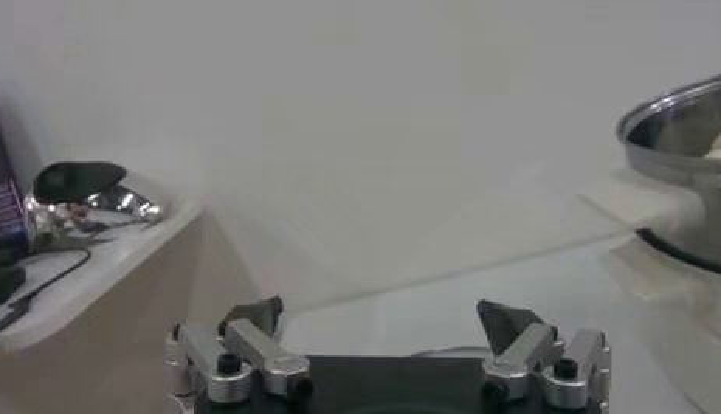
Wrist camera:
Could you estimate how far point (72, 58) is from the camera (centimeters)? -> approximately 71.0 cm
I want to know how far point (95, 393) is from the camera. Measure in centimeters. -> approximately 88.1 cm
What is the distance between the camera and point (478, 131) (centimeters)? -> approximately 68.2 cm
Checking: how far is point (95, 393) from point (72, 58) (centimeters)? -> approximately 55.5 cm
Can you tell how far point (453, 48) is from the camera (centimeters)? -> approximately 65.3 cm
